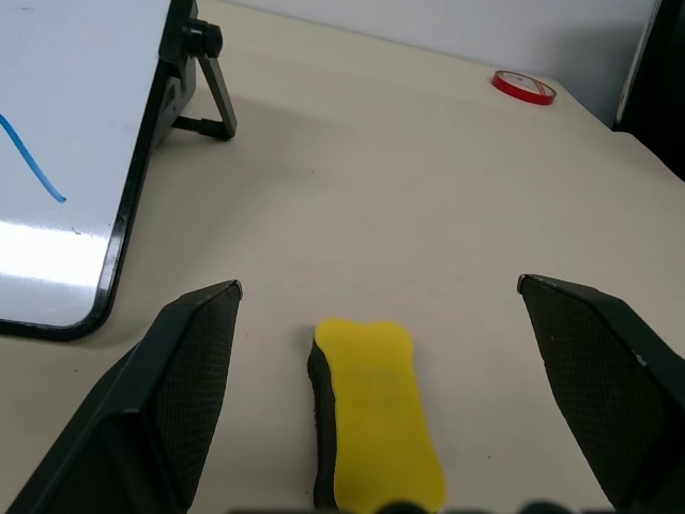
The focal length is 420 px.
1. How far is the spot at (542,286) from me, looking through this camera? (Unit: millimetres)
94 millimetres
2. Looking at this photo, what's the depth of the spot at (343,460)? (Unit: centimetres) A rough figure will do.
13 centimetres
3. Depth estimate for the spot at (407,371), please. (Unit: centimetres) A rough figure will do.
16 centimetres
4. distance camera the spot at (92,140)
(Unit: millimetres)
169 millimetres
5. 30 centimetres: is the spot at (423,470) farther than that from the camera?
no
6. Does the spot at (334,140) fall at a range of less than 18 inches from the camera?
yes
